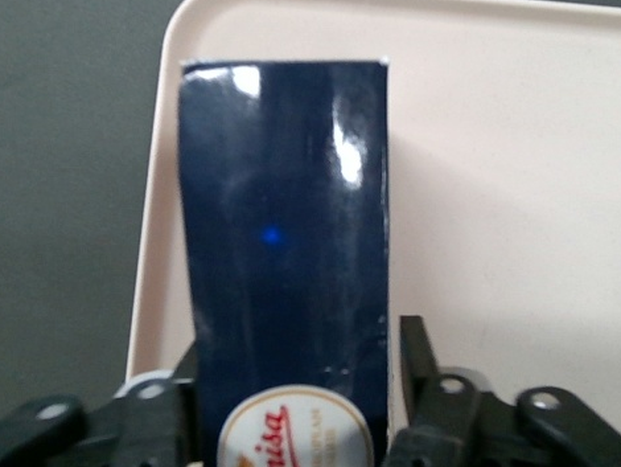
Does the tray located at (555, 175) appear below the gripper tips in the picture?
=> no
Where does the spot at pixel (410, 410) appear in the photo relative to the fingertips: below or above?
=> below
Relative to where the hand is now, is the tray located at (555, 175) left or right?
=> right
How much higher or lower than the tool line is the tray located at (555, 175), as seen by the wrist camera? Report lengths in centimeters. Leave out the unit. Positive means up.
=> 4.1
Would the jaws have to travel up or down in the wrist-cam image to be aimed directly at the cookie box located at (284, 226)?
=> up
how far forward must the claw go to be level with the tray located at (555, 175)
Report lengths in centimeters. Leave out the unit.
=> 5.1
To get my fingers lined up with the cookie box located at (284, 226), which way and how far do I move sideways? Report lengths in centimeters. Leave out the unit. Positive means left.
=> 0.1
